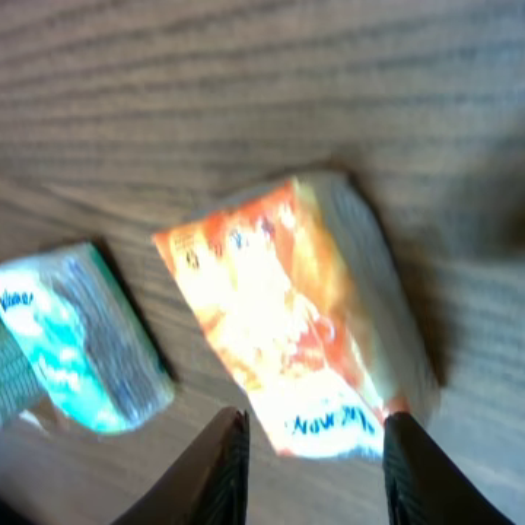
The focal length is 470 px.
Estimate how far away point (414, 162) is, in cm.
10.8
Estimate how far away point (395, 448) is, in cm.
8.2
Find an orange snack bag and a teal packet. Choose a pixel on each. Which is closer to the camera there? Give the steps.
Orange snack bag: pixel (280, 263), depth: about 10.7 cm
Teal packet: pixel (63, 308), depth: about 16.9 cm
Comparison: 10.7 < 16.9
Closer: orange snack bag
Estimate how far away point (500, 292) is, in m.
0.112
